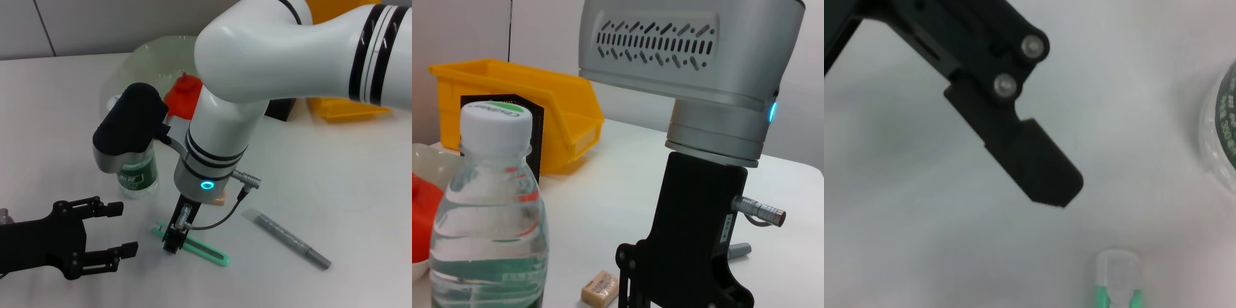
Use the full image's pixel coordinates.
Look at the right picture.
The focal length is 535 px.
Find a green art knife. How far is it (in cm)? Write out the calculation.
Position in the image: (1117, 304)
Edge pixels: (1096, 293), (1142, 293)
Size in the image = 1142 - 1096 = 46 px
True size ~ 1.5 cm
Distance = focal length * true size / size in the image = 535 * 1.5 / 46 = 17.4 cm
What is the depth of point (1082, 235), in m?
0.196
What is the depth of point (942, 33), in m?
0.112
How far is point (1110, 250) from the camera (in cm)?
18.6
